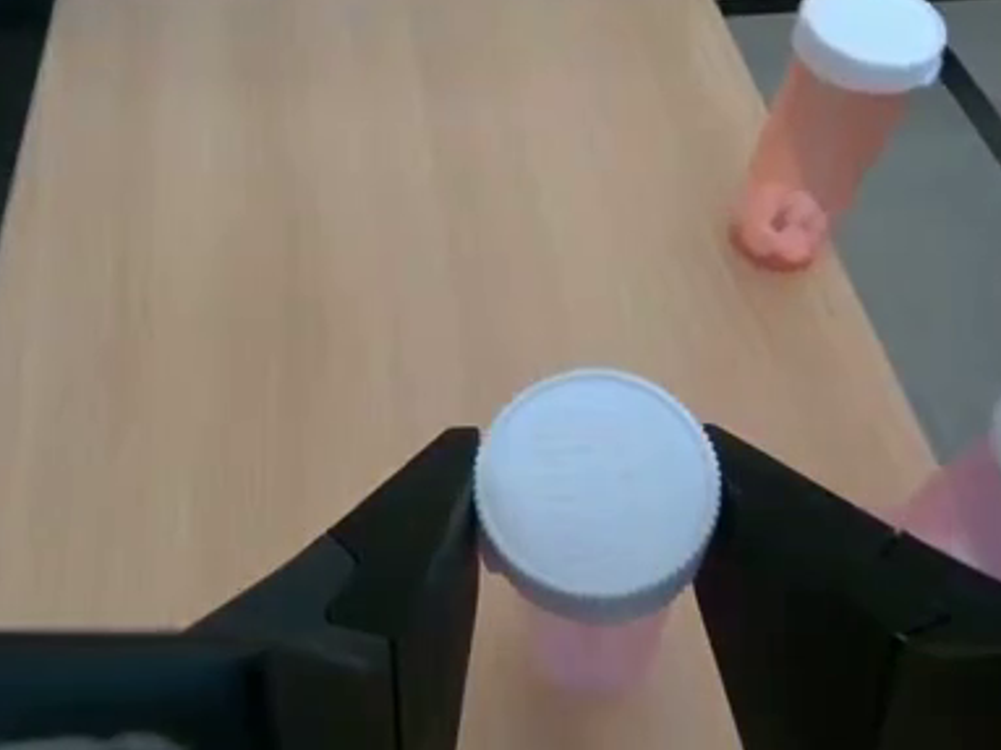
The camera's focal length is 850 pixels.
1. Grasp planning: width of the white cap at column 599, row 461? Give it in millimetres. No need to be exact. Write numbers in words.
Twenty-seven millimetres
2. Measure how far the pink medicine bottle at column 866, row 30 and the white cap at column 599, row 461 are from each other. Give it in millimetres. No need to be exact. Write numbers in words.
One hundred nine millimetres
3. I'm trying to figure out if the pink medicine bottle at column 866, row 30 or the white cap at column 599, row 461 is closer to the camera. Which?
The white cap
